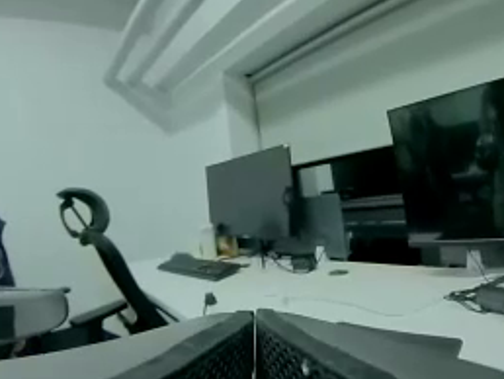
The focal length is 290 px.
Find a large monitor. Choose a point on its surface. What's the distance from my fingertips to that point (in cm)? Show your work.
Where the fingertips would meet: at (235, 308), depth ≈ 10.7 cm
Large monitor: at (251, 190), depth ≈ 121.7 cm
Forward = object depth − fingertip depth = 121.7 − 10.7 = 111.0 cm
Right of the fingertips ≈ -0.5 cm
Down from the fingertips ≈ 3.0 cm
Total distance = √(forward² + right² + down²) = √(111.0² + (-0.5)² + 3.0²) = 111.0 cm
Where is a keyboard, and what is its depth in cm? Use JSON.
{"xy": [182, 264], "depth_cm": 119.2}
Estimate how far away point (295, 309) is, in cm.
67.3
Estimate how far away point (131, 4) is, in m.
2.153
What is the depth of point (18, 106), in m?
1.544
